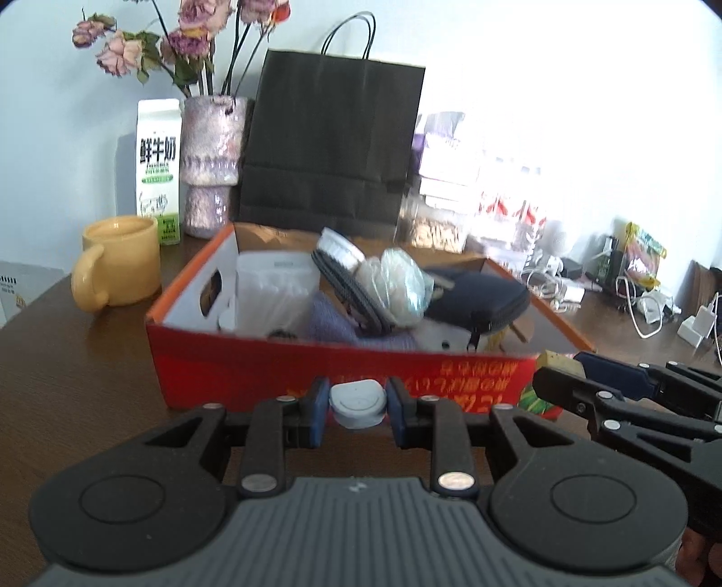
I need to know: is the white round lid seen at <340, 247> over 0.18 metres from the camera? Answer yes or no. Yes.
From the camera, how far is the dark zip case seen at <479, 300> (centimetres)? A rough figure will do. 25
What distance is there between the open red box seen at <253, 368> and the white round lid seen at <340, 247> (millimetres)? 117
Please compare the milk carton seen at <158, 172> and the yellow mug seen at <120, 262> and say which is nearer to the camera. yellow mug
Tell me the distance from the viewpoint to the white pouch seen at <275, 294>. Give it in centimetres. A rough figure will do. 25
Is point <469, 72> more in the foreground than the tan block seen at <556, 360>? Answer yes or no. No.
